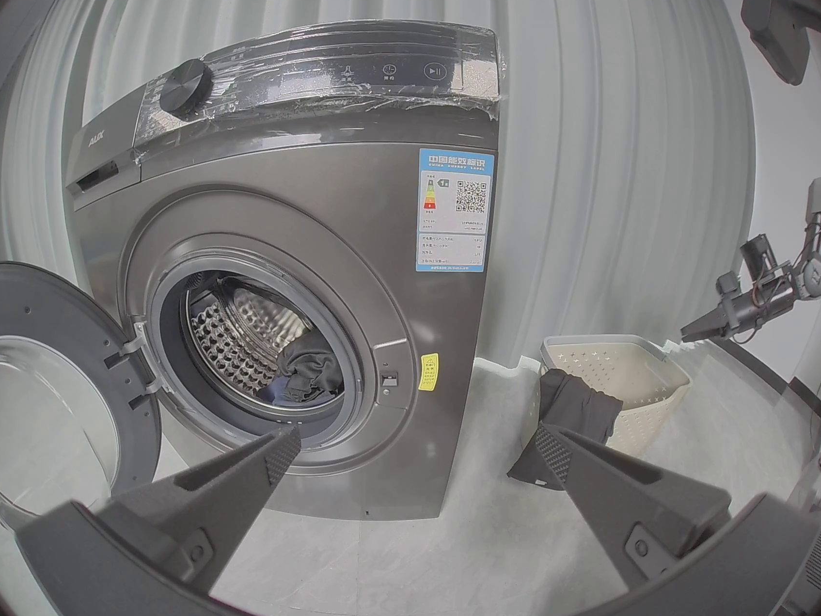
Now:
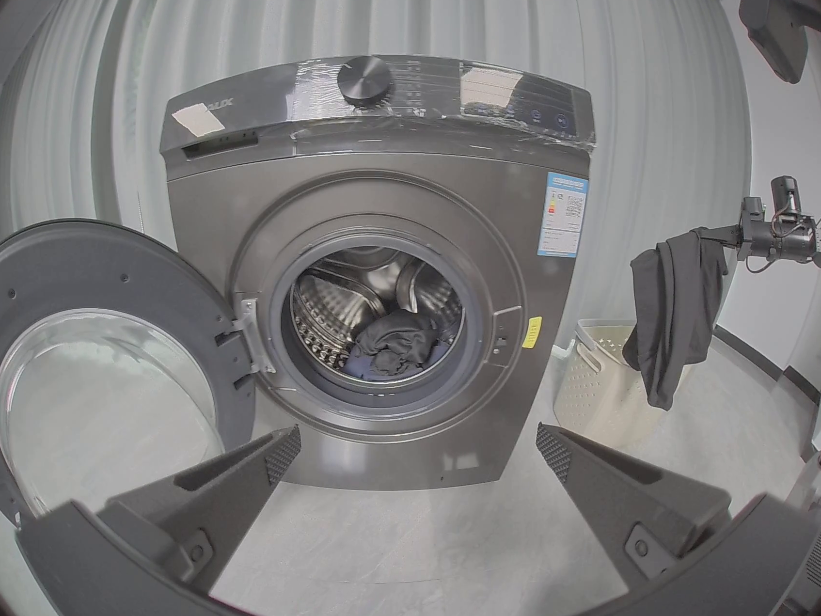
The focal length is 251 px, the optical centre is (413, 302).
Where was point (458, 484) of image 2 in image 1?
[392, 518]
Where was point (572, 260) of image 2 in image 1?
[477, 276]
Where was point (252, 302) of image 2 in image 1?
[142, 325]
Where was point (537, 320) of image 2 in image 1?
[432, 357]
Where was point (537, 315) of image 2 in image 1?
[430, 351]
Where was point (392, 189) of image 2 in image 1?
[224, 202]
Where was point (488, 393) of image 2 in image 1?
[391, 436]
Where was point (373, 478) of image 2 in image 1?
[296, 503]
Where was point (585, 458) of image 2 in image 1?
on the gripper
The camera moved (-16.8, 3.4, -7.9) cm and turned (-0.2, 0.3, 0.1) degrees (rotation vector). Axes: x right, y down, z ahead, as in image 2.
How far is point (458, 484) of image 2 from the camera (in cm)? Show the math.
Match in image 1: (392, 518)
Lens distortion: too large to triangulate
Estimated depth: about 55.0 cm
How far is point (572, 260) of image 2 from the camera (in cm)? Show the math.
Match in image 1: (477, 276)
Lens distortion: too large to triangulate
Estimated depth: about 32.5 cm
